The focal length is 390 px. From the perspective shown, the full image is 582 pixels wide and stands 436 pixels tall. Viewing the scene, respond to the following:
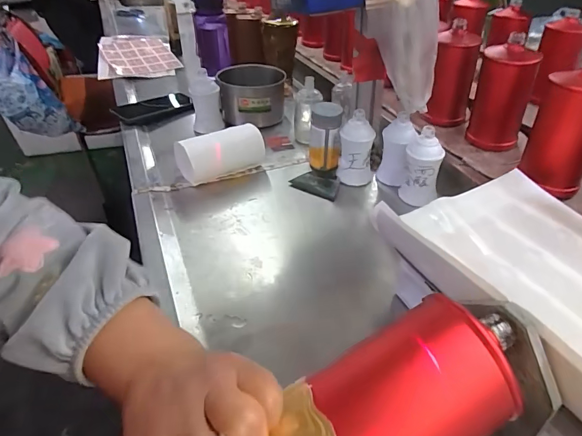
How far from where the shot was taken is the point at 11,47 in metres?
1.222

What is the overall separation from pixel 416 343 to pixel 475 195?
0.308 meters

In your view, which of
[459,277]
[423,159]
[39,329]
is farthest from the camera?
[423,159]

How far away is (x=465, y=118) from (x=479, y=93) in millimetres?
104

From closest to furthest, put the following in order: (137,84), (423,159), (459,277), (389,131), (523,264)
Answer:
(459,277) < (523,264) < (423,159) < (389,131) < (137,84)

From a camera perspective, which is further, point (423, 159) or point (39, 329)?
point (423, 159)

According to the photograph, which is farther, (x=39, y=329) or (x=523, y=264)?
(x=523, y=264)

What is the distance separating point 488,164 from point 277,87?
1.346 feet

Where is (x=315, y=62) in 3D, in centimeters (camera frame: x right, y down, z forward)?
(7.0, -43.4, 105.5)

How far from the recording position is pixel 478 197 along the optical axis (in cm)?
48.9

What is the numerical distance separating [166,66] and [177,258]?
0.759 meters

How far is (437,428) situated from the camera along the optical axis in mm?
242

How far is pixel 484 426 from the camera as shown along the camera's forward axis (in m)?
0.246

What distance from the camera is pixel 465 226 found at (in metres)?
0.452

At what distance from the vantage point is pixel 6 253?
0.299m

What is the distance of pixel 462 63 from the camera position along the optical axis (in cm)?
67.8

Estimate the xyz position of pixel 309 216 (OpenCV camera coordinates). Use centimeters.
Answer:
(3.2, -0.4, 64.1)

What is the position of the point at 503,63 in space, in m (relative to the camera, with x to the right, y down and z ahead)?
(0.335, -0.243, 0.569)

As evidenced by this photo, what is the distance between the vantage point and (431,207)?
0.464 metres

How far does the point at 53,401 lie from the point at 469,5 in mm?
1166

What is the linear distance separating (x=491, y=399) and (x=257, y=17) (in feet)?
3.164

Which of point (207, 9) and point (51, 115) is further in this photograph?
point (51, 115)

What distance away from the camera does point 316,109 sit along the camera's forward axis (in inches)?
25.21
